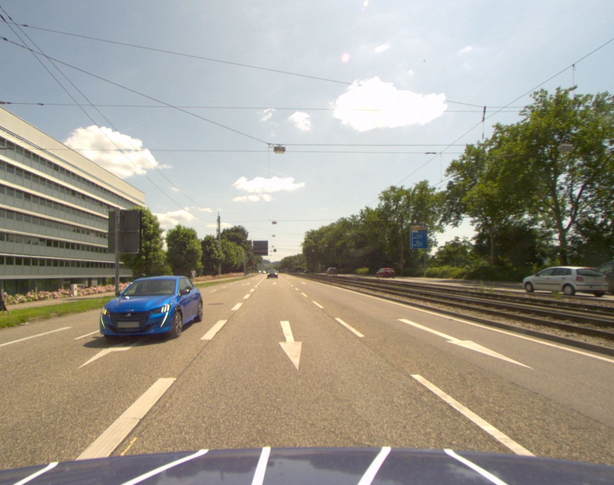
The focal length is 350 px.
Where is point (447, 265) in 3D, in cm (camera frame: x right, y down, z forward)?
(1984, 362, 5393)

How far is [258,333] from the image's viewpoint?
9.09m

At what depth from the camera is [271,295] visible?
22.1 m

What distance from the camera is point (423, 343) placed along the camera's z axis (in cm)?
778

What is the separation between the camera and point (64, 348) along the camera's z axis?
7.48 metres

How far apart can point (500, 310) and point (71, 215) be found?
236 feet

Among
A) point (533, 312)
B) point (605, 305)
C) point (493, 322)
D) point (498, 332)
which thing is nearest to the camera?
point (498, 332)

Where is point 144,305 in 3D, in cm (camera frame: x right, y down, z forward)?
(-373, 145, 761)

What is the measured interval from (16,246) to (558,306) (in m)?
63.1

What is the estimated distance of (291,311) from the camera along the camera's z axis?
548 inches

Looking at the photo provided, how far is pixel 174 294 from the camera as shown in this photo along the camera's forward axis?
846 centimetres

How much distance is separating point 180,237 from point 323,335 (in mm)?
41155

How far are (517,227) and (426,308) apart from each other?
32.3 metres

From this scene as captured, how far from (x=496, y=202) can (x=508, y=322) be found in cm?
2458

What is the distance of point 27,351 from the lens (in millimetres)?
7164

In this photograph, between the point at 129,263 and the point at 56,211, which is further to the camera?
the point at 56,211

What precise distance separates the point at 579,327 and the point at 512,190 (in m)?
22.9

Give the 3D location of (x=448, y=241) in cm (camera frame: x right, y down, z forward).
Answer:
(2705, 12, 7345)

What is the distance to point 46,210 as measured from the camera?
56.1 metres

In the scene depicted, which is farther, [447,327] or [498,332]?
[447,327]

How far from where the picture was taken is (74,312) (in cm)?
1337

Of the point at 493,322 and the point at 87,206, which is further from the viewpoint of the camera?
the point at 87,206

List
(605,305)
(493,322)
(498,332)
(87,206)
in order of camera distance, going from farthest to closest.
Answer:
(87,206) → (605,305) → (493,322) → (498,332)
